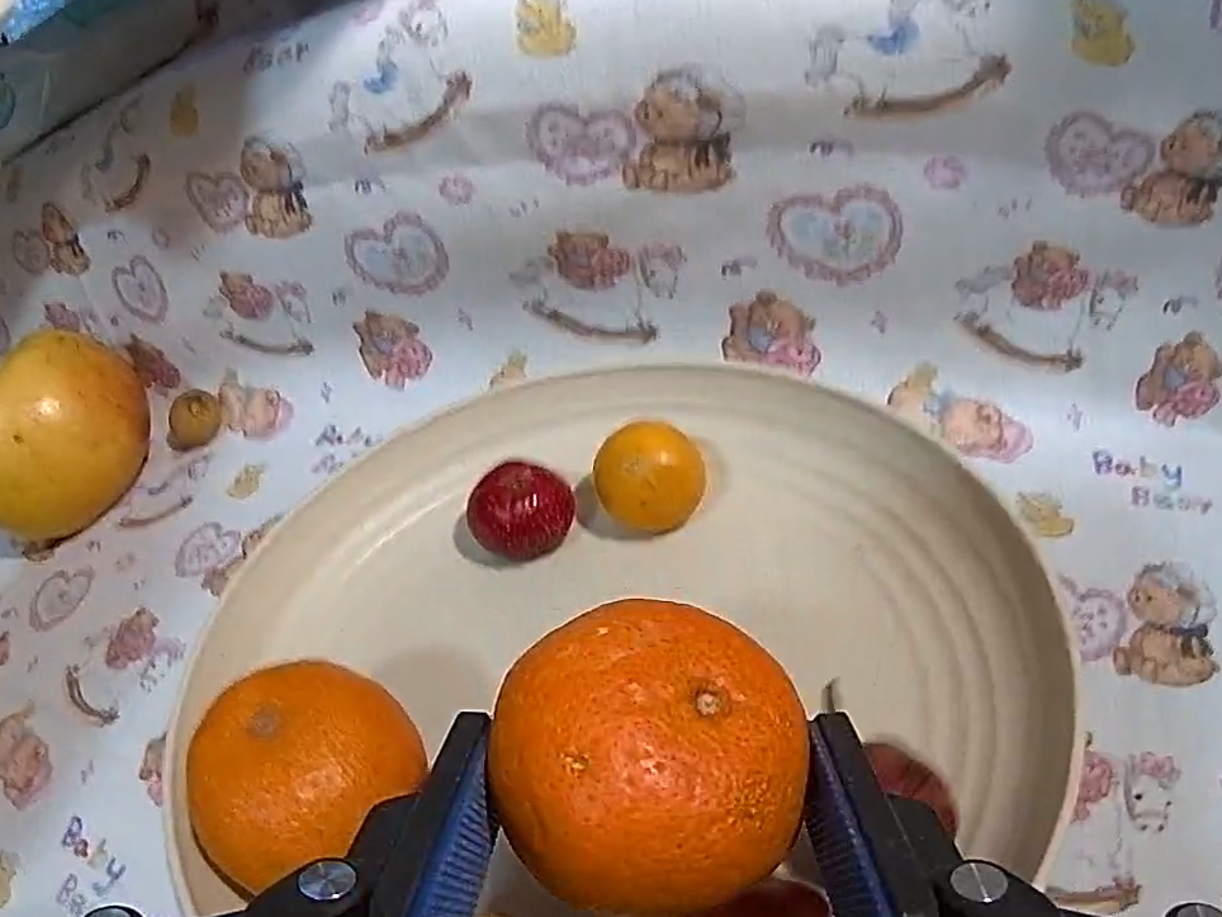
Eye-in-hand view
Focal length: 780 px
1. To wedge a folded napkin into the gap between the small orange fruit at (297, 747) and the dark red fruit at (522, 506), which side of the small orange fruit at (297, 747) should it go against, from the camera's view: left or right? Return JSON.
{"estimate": "right"}
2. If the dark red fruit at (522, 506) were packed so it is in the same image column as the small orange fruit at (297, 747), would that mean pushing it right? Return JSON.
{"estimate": "no"}
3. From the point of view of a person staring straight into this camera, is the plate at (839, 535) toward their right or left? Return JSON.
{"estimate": "left"}
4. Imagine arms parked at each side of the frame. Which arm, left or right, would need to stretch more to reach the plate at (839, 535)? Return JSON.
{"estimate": "left"}
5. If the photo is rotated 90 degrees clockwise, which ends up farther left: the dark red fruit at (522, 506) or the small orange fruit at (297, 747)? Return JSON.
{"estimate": "the small orange fruit"}
